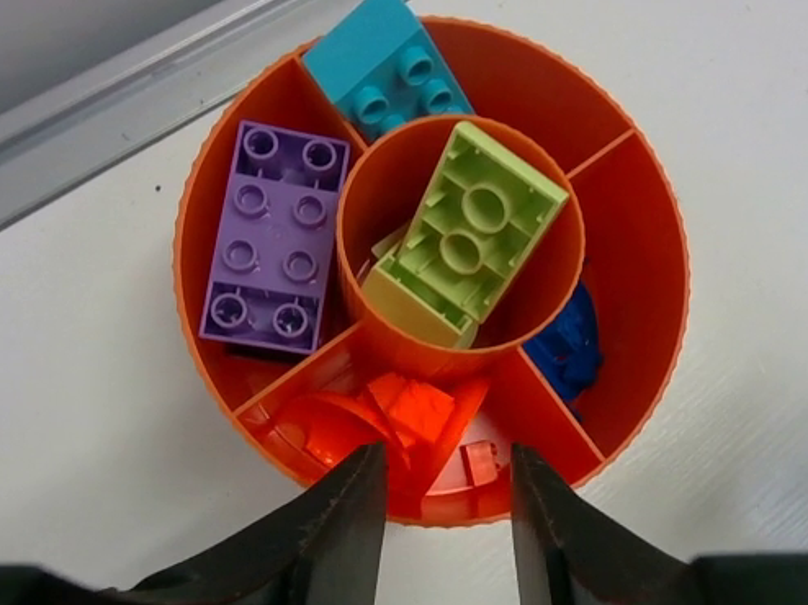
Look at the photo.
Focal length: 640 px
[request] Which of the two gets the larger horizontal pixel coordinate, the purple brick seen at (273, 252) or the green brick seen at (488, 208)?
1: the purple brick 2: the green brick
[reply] 2
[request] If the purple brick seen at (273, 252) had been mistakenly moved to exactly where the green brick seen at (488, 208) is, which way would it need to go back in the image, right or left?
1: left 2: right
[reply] 1
